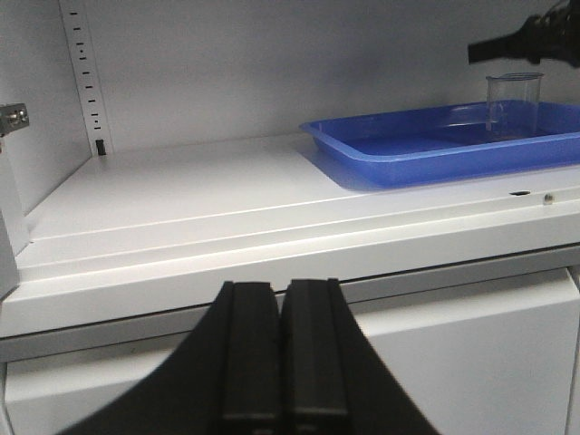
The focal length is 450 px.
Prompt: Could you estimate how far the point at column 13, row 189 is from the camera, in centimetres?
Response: 31.7 centimetres.

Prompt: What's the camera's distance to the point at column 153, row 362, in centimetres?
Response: 29.7 centimetres.

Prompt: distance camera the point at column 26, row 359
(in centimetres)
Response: 29.0 centimetres.

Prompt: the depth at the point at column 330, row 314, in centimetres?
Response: 9.8 centimetres.

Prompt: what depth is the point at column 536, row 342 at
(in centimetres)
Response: 34.3 centimetres.

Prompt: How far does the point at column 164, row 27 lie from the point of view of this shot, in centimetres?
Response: 64.3 centimetres.

